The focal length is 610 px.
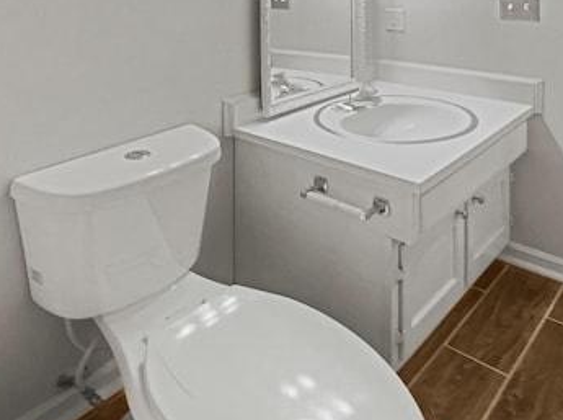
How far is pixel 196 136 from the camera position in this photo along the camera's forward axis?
1602mm

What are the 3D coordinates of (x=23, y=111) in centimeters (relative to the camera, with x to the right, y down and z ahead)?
(-59, -22, 135)

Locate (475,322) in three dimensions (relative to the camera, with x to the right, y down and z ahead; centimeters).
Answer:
(67, 39, 218)

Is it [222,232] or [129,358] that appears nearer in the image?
[129,358]

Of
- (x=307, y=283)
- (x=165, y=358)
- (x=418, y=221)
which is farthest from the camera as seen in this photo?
(x=307, y=283)

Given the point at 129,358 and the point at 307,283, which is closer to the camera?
the point at 129,358

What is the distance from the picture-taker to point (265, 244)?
1.95 metres

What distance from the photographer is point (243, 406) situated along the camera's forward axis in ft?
3.77

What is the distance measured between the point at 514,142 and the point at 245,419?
1.50 m

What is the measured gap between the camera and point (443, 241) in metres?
1.90

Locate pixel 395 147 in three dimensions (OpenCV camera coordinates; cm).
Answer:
(32, -18, 175)

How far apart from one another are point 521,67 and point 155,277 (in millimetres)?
1561

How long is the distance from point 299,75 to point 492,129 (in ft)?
2.14

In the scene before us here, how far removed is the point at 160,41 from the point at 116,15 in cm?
16

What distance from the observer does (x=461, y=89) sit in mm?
2381

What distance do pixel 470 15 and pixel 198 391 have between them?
178cm

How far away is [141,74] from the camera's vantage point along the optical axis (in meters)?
1.60

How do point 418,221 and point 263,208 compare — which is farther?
point 263,208

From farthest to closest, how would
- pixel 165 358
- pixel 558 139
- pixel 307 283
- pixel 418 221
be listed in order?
1. pixel 558 139
2. pixel 307 283
3. pixel 418 221
4. pixel 165 358

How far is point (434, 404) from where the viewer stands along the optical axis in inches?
70.6

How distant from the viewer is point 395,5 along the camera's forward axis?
2.48 m

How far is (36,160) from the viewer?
1408mm

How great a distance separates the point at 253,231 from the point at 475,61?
1.09 meters
